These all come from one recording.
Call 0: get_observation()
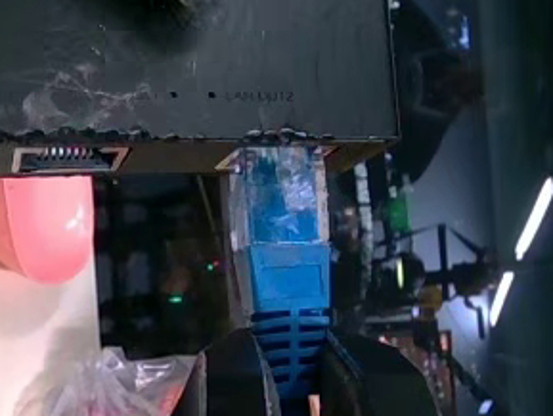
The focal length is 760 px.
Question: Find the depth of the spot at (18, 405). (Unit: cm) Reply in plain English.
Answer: 44.9 cm or so.

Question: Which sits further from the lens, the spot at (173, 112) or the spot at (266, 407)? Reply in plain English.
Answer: My answer is the spot at (173, 112).

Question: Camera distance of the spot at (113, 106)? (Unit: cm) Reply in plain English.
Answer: The camera is 9.5 cm from the spot at (113, 106).

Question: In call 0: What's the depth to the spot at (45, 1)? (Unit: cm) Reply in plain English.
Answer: 9.3 cm, roughly.

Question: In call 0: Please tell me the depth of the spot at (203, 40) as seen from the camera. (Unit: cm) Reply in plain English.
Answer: Its depth is about 10.2 cm.

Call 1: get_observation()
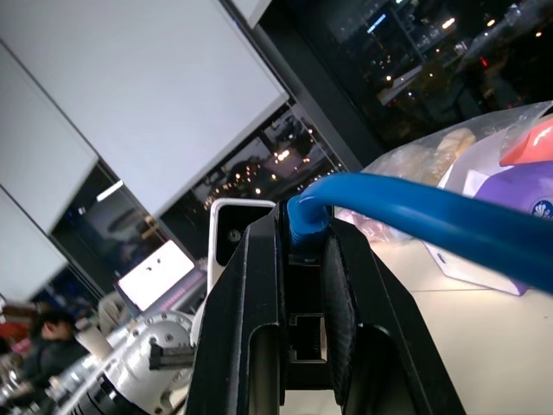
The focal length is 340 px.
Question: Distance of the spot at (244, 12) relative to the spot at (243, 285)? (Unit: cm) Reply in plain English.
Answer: 111.0 cm or so.

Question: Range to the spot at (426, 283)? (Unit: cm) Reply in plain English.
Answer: About 40.4 cm.

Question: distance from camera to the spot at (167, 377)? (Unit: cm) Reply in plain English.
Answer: I'd say 25.2 cm.

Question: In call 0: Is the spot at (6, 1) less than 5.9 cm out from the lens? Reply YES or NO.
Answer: NO.

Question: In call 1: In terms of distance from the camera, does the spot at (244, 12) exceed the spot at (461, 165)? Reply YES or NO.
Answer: YES.

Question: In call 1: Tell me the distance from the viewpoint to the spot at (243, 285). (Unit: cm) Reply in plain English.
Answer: The depth is 6.5 cm.

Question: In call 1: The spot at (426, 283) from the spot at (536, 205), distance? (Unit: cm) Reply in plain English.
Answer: The distance is about 14.6 cm.

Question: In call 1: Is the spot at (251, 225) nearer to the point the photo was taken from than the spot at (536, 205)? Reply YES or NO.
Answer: YES.

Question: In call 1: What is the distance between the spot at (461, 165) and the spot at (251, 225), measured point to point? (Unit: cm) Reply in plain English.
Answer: Around 32.5 cm, point to point.

